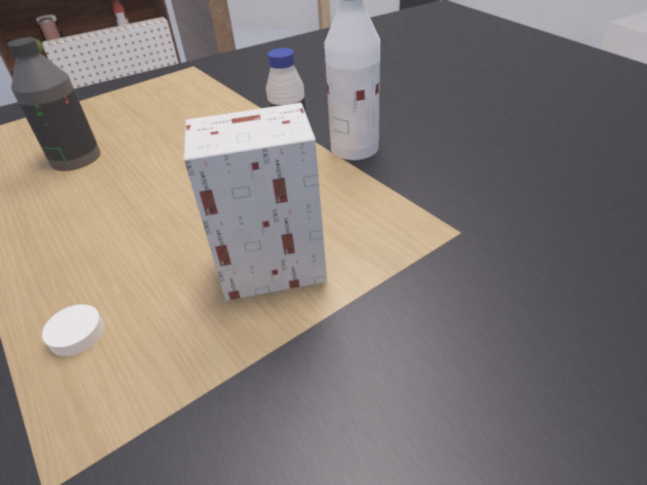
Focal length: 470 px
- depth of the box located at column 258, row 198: 37.5 centimetres
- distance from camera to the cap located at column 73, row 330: 41.0 centimetres
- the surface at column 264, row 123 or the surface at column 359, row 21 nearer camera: the surface at column 264, row 123
